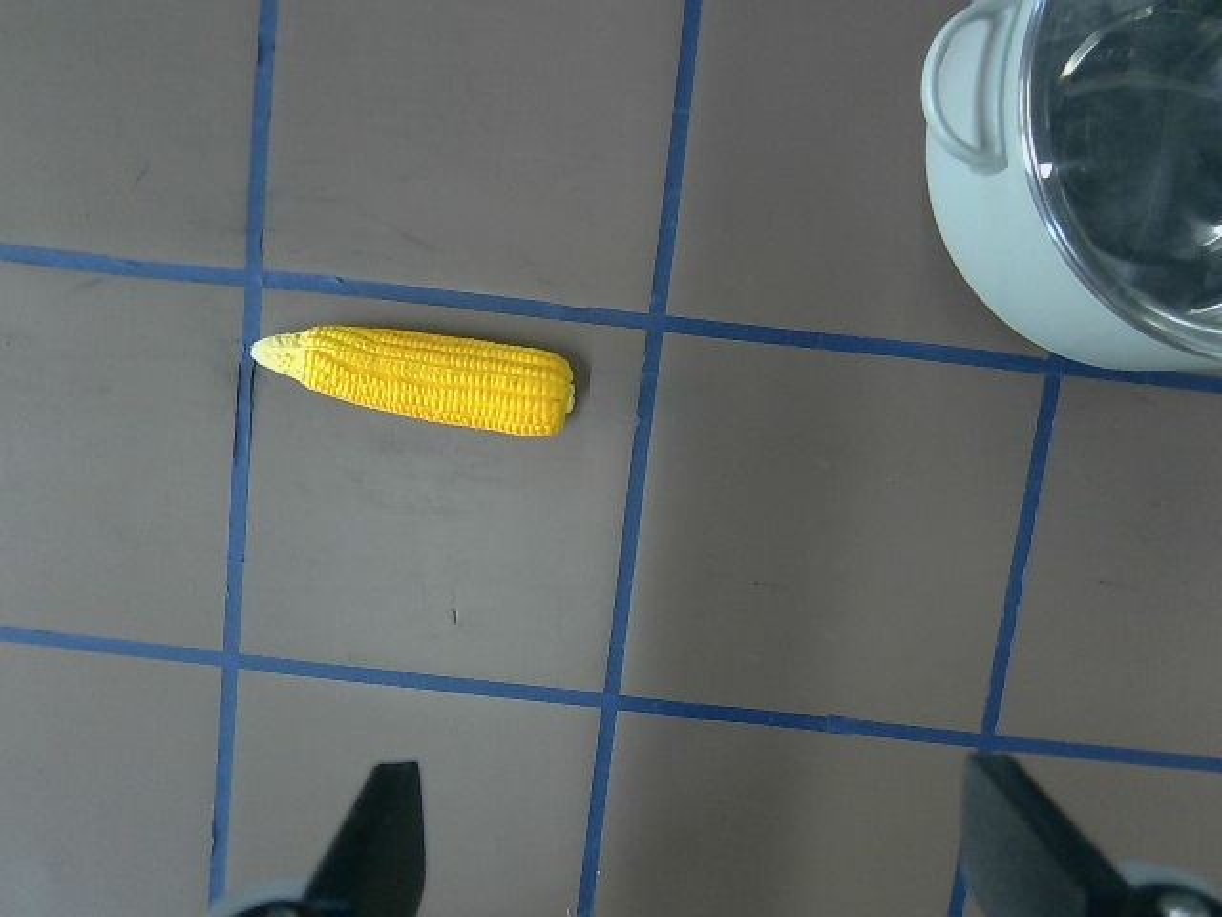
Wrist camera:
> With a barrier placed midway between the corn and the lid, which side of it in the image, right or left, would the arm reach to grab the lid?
Right
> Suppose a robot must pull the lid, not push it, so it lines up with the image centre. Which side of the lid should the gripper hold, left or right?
Left
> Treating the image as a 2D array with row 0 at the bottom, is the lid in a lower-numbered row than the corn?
No
